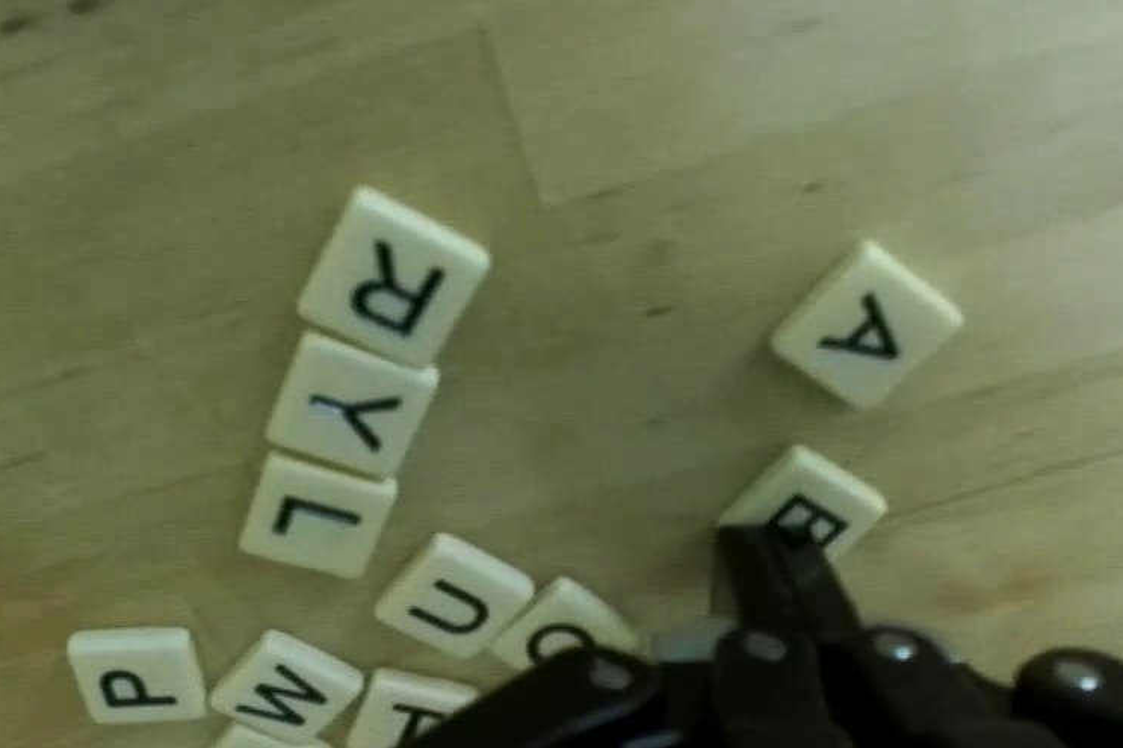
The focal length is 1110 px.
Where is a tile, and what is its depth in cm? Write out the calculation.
Pixel: (875, 319)
Edge pixels: (817, 381), (918, 277)
Size in pixels = √((918 - 817)² + (381 - 277)²) = 145 px
Physical size ≈ 1.9 cm
Distance = focal length · physical size / size in pixels = 1110 · 1.9 / 145 = 14.5 cm
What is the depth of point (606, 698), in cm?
11.6
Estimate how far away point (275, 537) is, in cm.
16.4
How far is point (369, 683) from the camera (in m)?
0.189
